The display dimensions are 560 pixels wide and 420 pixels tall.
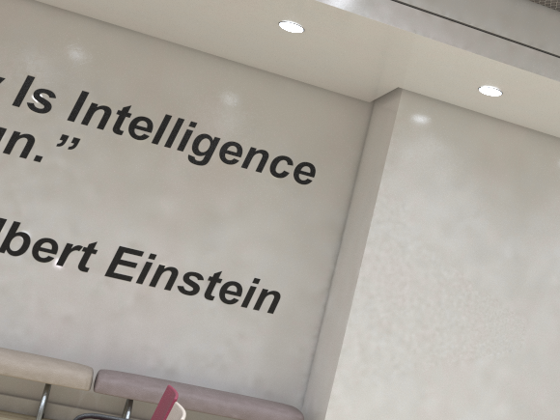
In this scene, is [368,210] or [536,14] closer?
[536,14]

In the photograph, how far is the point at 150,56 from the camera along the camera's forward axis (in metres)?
7.95

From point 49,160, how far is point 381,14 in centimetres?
341

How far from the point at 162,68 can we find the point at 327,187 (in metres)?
1.88

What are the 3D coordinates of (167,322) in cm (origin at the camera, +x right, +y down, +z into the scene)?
(-102, 103, 789)

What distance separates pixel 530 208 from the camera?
25.3 ft

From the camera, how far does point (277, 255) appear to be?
319 inches

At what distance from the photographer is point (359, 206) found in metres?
7.91

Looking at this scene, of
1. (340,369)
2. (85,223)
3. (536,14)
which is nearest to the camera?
(536,14)

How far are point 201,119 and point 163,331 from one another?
1.97 metres

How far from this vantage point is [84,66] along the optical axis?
7.84m

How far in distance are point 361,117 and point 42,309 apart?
3.43 m

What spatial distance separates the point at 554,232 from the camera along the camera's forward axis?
775cm

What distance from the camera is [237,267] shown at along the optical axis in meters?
8.03

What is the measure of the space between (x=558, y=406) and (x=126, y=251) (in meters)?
4.22

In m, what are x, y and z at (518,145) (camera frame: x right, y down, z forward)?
(2.18, -0.60, 7.71)

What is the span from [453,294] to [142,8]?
3583 mm

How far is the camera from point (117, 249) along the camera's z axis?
308 inches

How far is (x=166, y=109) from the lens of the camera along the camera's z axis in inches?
313

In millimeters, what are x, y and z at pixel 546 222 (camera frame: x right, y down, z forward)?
(2456, 113, 7736)

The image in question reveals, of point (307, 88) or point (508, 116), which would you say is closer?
point (508, 116)

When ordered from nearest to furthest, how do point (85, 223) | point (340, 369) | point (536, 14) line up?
point (536, 14), point (340, 369), point (85, 223)

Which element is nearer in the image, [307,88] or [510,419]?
[510,419]
